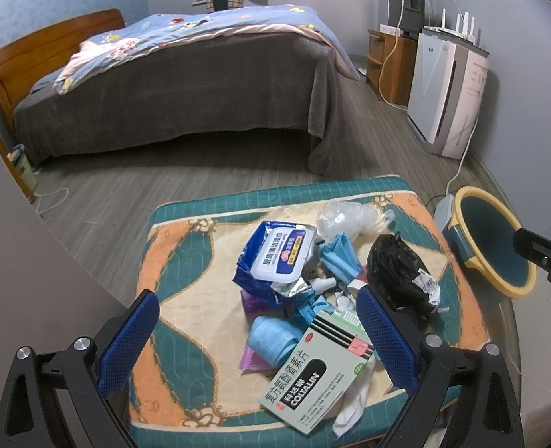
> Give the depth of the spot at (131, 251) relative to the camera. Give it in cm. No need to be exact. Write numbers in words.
Sixty-five centimetres.
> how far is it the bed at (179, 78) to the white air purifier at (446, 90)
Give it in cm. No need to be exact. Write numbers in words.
One hundred nine centimetres.
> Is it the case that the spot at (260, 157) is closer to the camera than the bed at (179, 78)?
No.
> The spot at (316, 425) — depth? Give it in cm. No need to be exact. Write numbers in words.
Twenty centimetres.
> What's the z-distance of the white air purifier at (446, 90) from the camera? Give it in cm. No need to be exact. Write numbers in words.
Seventy-five centimetres.
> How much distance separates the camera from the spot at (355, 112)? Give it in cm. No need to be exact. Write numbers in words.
One hundred twenty-eight centimetres.
